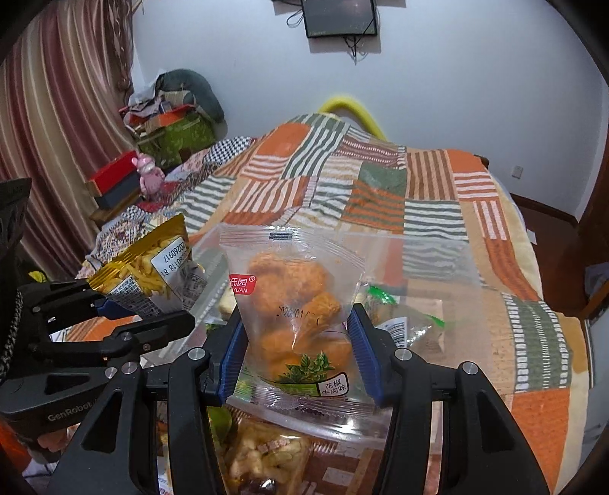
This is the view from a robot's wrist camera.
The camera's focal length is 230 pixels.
Looking at this photo, what's the depth of the surface at 156,136, in m? Just the number. 1.219
Distance of the surface at 381,138 from the lens, in m? Just the number. 1.293
which is deeper the surface at 274,297 or the surface at 475,369 surface at 274,297
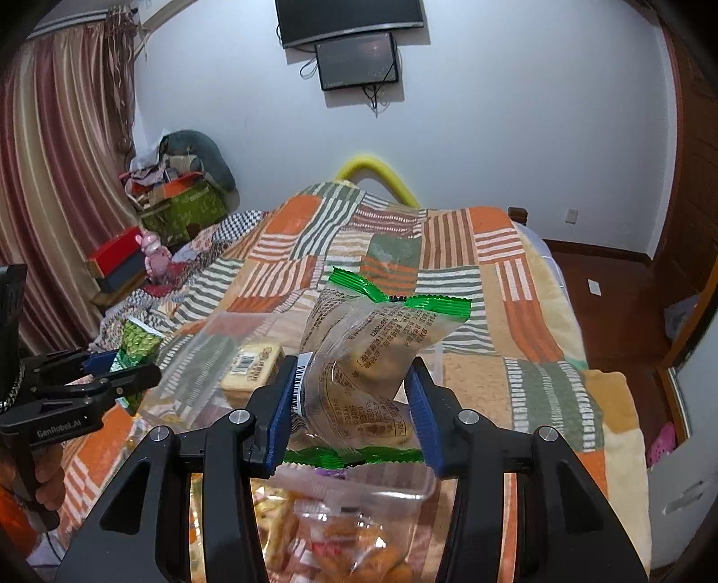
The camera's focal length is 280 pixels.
Looking at this photo, what's the depth of the surface at 182,263, in m? Just the number. 0.970
Distance of the surface at 468,289 from the lens, in m? Just the number. 0.461
which is deeper the surface at 364,318 or the surface at 247,382 surface at 247,382
